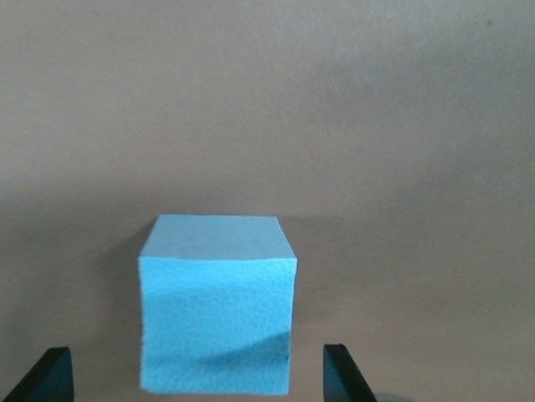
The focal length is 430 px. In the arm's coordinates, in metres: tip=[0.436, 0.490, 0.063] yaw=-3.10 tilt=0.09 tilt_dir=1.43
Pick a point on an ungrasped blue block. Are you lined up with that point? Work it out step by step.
Ungrasped blue block: pixel (215, 304)
Where the gripper would land: (198, 353)
Offset right in the image ≈ 0.007 m
Offset up in the image ≈ 0.025 m
Image right, in the arm's axes = (cos(yaw), sin(yaw)) = (cos(-3.10), sin(-3.10)) = (-0.999, -0.042)
Image up, in the arm's axes = (-sin(yaw), cos(yaw)) = (0.042, -0.999)
Move = offset right × image right + offset up × image up = 0.007 × (-0.999, -0.042) + 0.025 × (0.042, -0.999) = (-0.006, -0.025) m
Goal = tip + move = (0.436, 0.490) + (-0.006, -0.025) = (0.430, 0.465) m
Distance to move = √((-0.006)² + (-0.025)²) = 0.026 m
Lined up (within 0.02 m)? 0.026 ≥ 0.02, so no
